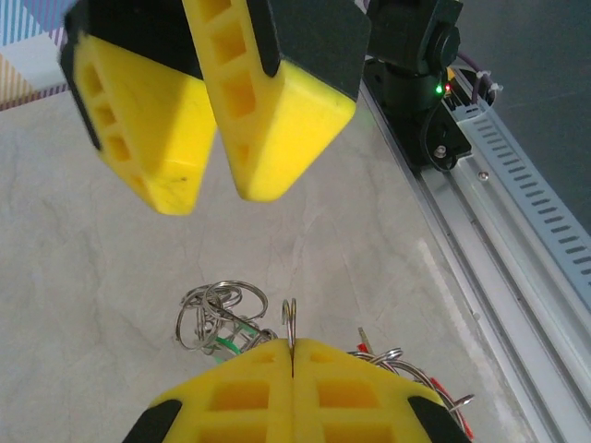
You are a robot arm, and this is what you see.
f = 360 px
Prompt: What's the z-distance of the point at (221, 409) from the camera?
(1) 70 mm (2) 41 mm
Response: 1

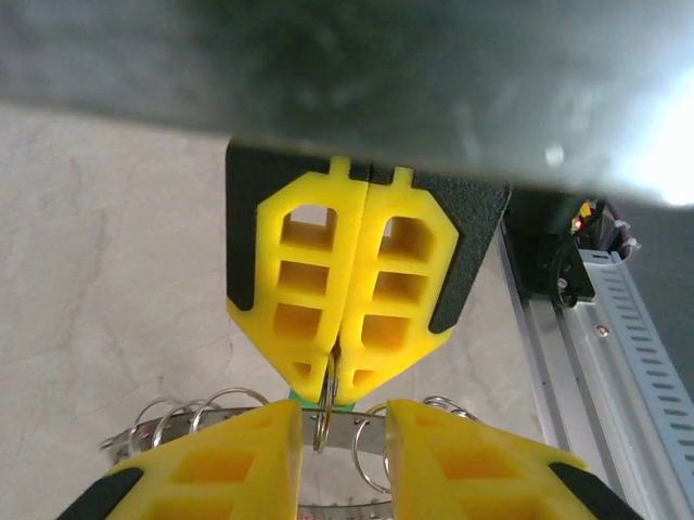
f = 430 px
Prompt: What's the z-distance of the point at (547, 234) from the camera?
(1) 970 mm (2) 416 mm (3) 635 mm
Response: 2

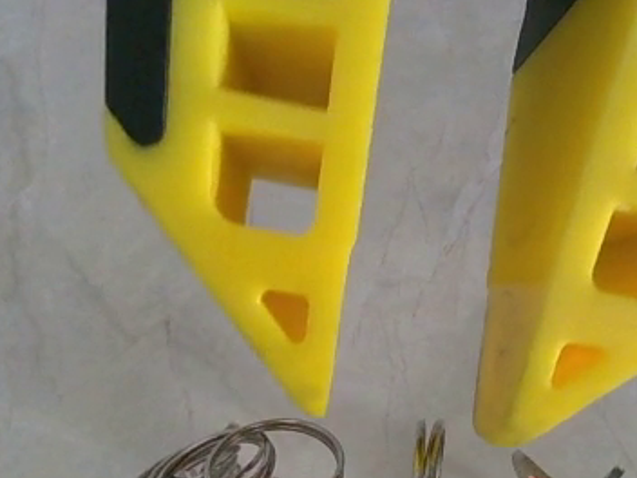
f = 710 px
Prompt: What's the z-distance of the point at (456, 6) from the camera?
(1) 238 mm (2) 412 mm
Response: 2

